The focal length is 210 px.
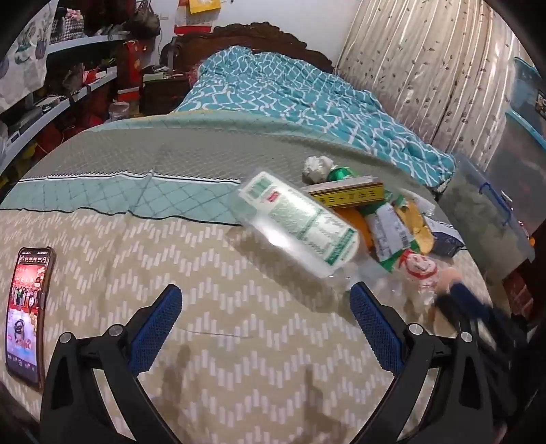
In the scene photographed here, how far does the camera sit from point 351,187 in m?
0.226

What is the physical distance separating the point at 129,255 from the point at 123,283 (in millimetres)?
33

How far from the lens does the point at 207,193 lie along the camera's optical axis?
0.910 ft

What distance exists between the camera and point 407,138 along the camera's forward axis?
80.6 cm

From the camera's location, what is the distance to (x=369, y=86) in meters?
1.436

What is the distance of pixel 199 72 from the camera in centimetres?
128.0

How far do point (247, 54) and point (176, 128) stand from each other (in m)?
1.673

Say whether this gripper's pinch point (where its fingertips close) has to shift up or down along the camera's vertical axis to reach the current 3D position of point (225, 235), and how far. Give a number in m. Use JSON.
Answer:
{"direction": "up", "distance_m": 0.029}

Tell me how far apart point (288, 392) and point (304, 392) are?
0.051 ft

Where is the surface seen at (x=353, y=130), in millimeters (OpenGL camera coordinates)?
(310, 360, -656)

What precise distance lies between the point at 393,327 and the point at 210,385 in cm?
14.5

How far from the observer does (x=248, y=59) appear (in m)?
1.378

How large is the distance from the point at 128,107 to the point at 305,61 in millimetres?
1809

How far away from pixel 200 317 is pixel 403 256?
0.242 m

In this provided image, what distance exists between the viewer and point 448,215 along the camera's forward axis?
55.8 centimetres

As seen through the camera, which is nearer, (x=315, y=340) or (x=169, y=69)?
(x=315, y=340)

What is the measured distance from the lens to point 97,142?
32.8cm

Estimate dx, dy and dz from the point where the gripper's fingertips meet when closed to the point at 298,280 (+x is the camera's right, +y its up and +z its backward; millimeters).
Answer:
(33, -18, -87)

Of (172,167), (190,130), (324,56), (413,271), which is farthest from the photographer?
(324,56)

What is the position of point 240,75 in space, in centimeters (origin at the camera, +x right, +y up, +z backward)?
(-18.7, 105.7, -114.4)

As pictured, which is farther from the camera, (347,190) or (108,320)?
(347,190)

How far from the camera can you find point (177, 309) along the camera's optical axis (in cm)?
9.8

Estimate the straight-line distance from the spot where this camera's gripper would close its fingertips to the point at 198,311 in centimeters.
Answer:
8.3

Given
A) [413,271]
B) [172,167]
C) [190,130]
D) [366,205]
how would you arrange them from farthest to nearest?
1. [190,130]
2. [172,167]
3. [366,205]
4. [413,271]

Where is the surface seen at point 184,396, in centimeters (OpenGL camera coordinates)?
(-6.7, -13.3, -11.8)

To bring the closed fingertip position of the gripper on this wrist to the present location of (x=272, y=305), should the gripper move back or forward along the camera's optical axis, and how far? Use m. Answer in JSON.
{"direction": "forward", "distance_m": 0.062}
